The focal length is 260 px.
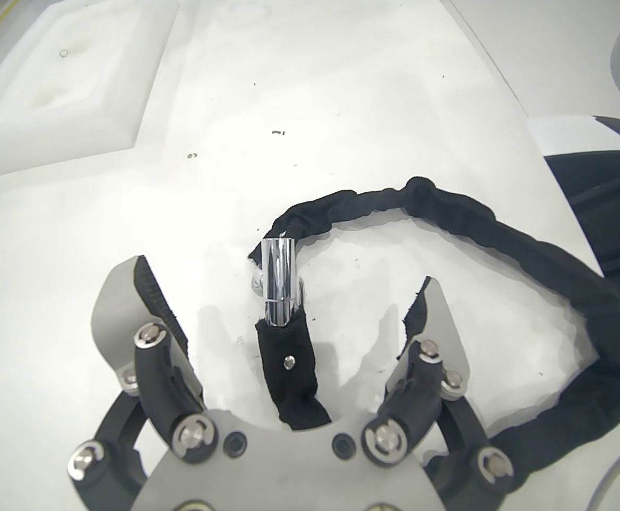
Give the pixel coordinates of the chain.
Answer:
(497, 235)

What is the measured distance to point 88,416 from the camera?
14.5cm

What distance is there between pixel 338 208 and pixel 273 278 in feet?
0.24

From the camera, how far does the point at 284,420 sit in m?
0.13

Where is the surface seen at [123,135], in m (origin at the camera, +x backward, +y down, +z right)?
(-0.227, -0.114, -0.176)

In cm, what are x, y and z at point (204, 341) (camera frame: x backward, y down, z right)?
(-16.3, 5.7, -7.0)

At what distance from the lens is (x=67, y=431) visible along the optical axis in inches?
5.55

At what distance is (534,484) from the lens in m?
0.12

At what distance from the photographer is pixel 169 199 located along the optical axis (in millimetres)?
210

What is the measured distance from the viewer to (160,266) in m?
0.19

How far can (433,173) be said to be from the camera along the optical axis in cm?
20.6

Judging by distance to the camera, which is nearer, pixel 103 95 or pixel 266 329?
pixel 266 329

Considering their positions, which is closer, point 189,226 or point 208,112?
point 189,226

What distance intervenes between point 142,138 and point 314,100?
0.17 meters

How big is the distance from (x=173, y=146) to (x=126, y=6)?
0.26 m

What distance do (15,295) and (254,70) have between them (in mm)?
310

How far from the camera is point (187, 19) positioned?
33.1cm

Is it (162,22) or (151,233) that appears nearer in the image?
(151,233)
